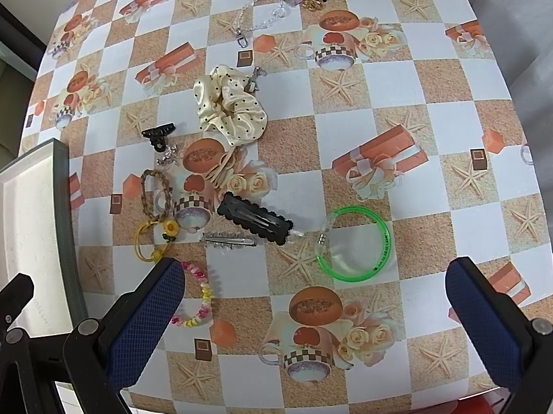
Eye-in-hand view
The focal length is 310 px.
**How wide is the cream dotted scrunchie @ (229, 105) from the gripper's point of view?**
I'd say 66 mm.

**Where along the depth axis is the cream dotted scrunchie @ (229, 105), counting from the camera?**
Approximately 329 mm.

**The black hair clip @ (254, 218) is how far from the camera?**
The black hair clip @ (254, 218) sits about 313 mm away.

